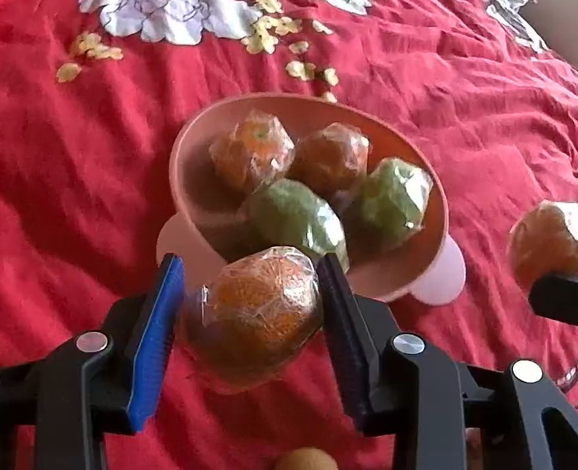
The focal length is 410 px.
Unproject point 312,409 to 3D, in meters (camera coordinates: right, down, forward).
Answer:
(0.011, 0.076, 0.167)

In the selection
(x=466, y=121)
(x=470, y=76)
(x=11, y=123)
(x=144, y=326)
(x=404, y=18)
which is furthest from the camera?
(x=404, y=18)

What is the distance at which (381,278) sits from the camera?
0.21m

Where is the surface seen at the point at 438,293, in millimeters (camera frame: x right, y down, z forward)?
(78, 32, 201)

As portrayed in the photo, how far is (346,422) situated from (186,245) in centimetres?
10.6

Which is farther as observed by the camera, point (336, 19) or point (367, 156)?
point (336, 19)

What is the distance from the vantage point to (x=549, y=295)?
129 millimetres

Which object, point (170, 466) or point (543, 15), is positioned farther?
point (543, 15)

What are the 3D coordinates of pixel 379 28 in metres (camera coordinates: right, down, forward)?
(0.087, -0.185, 0.334)

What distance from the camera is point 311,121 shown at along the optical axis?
0.24m

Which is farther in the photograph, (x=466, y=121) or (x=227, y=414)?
(x=466, y=121)

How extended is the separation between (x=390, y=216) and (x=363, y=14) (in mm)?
282

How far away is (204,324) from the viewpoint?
0.10m

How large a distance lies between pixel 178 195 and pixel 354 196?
0.10 meters

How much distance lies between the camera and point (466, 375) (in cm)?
7.9

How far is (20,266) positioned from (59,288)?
2.2 cm

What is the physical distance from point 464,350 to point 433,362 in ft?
0.48

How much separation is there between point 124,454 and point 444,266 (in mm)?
176

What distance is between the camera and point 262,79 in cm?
26.4

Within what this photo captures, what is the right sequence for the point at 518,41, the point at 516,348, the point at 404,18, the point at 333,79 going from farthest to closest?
the point at 518,41 → the point at 404,18 → the point at 333,79 → the point at 516,348

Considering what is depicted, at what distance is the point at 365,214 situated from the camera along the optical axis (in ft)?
0.70

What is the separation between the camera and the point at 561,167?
1.036 feet

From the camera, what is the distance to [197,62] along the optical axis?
251 millimetres
